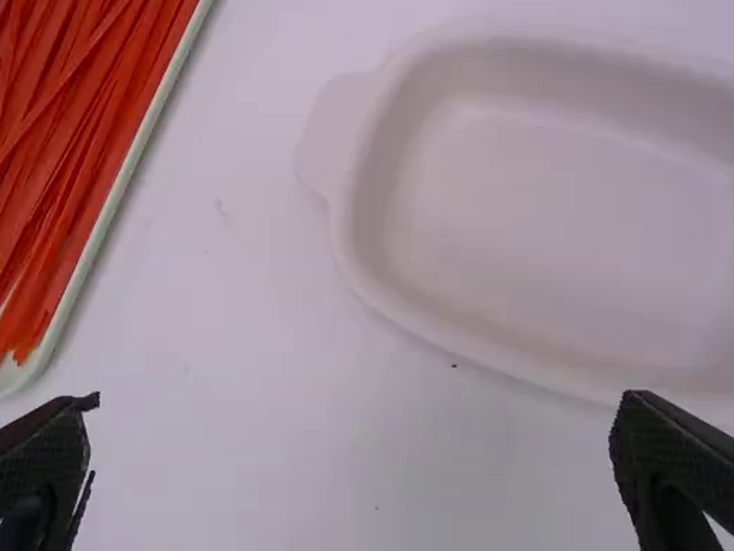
Horizontally, the white oblong dish @ (561, 216) is offset from the gripper to the right.
The axial distance from the jaws to the white oblong dish @ (561, 216) is 0.16 meters.
